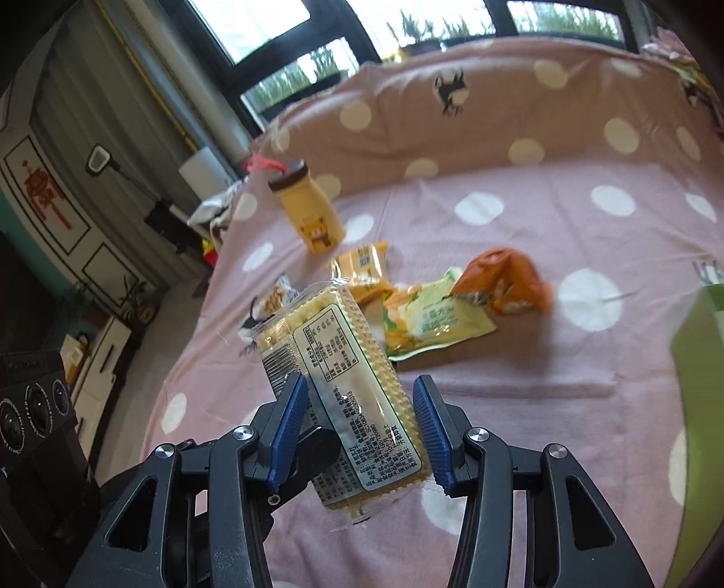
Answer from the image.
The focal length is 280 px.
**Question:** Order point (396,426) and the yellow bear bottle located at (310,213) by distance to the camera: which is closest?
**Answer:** point (396,426)

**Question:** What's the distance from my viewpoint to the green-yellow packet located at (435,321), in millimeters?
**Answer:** 238 mm

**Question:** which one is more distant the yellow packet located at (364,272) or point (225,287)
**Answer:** point (225,287)

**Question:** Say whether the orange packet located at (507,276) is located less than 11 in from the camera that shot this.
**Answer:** yep

